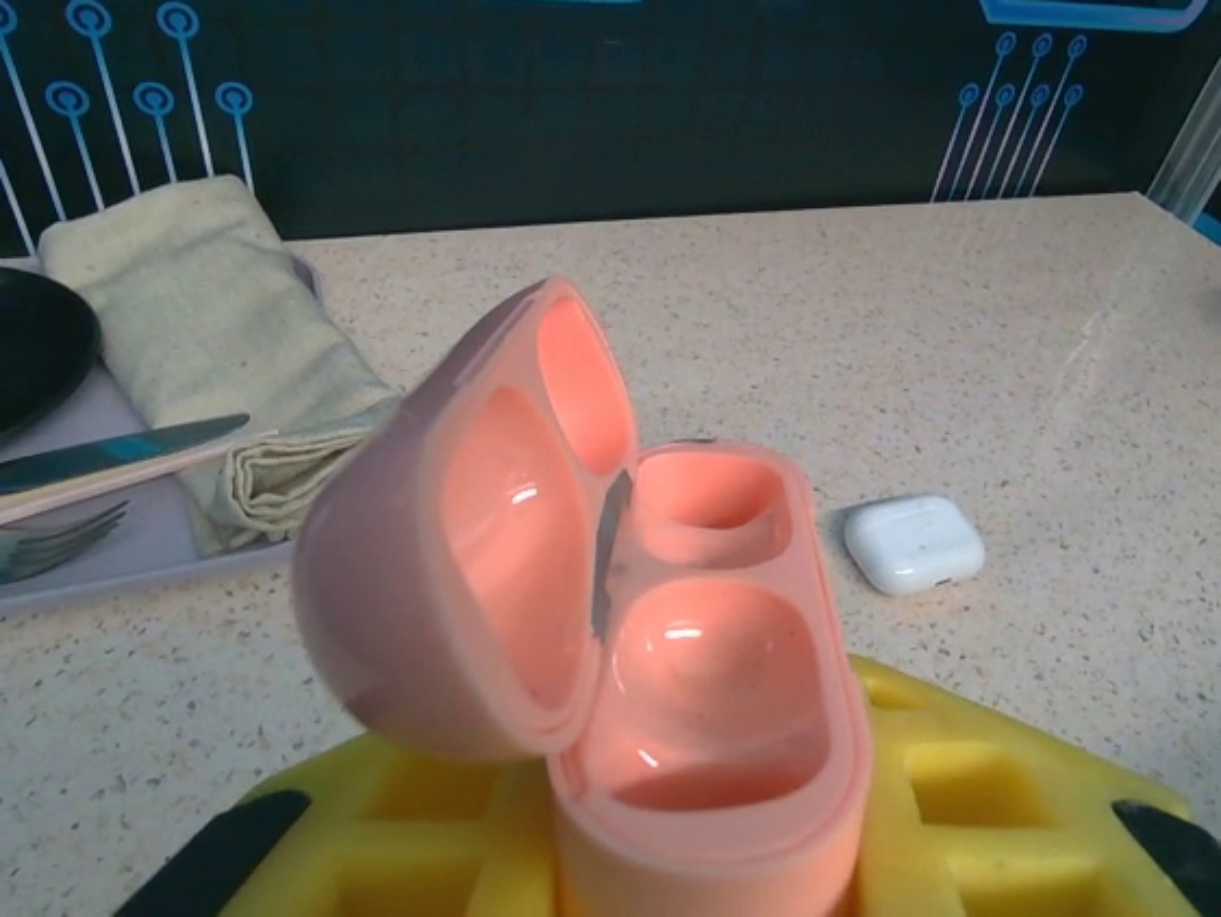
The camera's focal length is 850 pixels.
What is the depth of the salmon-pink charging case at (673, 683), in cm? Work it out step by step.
True size ≈ 4.2 cm
Opposite edges: (391, 421), (855, 851)
Size in the image = √((855 − 391)² + (851 − 421)²) = 633 px
Distance from the camera = focal length × true size / size in the image = 850 × 4.2 / 633 = 5.6 cm
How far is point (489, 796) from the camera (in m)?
0.066
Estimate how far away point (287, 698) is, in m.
0.290
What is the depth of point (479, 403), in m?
0.062
